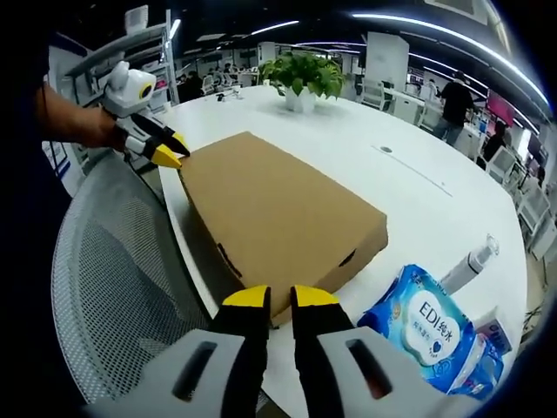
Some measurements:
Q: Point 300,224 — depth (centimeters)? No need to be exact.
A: 17 centimetres.
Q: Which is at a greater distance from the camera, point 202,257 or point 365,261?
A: Point 202,257.
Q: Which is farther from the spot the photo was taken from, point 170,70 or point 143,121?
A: Point 170,70.
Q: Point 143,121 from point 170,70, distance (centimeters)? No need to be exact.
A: 205 centimetres.
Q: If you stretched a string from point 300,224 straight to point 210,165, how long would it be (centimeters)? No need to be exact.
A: 16 centimetres.
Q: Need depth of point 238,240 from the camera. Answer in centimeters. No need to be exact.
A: 16 centimetres.
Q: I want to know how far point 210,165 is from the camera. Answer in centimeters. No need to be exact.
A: 25 centimetres.
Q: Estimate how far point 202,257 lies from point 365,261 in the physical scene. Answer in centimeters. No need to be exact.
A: 22 centimetres.
